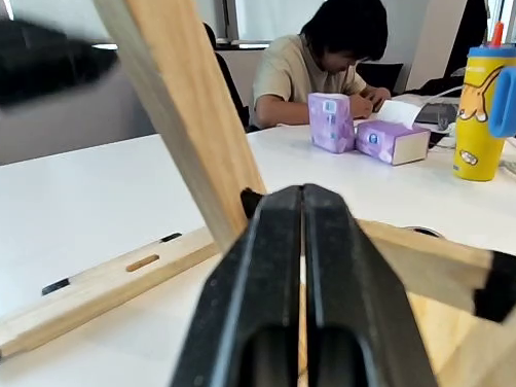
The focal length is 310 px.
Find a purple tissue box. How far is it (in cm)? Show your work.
Location: (331, 121)
Edge pixels: (329, 93), (333, 151)
Size in the image = √((333 - 329)² + (151 - 93)²) = 58 px
Actual size ≈ 12.2 cm
Depth = focal length · actual size / size in the image = 310 · 12.2 / 58 = 65.2 cm
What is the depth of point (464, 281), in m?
0.112
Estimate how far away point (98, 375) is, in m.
0.224
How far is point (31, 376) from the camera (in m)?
0.222
